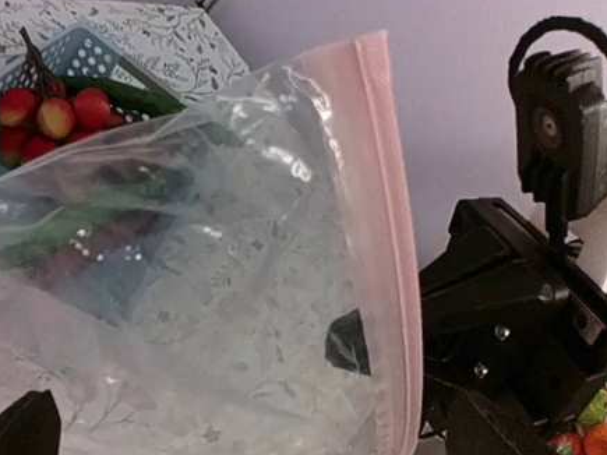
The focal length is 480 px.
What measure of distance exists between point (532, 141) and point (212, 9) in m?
0.877

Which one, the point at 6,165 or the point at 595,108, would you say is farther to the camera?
the point at 6,165

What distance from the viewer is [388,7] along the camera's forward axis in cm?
72.8

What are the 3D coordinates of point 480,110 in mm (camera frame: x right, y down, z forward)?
(286, -180, 712)

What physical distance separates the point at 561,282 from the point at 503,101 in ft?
2.003

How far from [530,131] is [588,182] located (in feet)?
0.093

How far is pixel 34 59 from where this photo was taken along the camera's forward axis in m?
0.366

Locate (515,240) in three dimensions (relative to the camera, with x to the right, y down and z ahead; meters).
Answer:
(0.086, 0.007, 0.182)

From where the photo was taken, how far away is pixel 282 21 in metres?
0.824

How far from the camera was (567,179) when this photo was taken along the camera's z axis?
0.144 meters

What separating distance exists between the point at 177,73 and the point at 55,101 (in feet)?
1.057

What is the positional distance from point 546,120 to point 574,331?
8.0 centimetres

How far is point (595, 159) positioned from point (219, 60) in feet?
2.376

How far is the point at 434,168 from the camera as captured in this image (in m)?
0.775

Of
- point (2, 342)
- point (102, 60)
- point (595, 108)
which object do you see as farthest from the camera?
point (102, 60)

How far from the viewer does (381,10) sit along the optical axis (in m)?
0.735

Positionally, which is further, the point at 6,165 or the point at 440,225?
the point at 440,225

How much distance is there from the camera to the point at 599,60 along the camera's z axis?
130 millimetres

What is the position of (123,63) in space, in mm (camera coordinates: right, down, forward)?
(-191, -174, 461)

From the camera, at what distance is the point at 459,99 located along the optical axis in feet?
2.368

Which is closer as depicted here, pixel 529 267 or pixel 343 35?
pixel 529 267

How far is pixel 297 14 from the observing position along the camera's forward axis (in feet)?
2.645

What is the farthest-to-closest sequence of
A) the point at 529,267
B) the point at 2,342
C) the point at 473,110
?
the point at 473,110 > the point at 2,342 > the point at 529,267
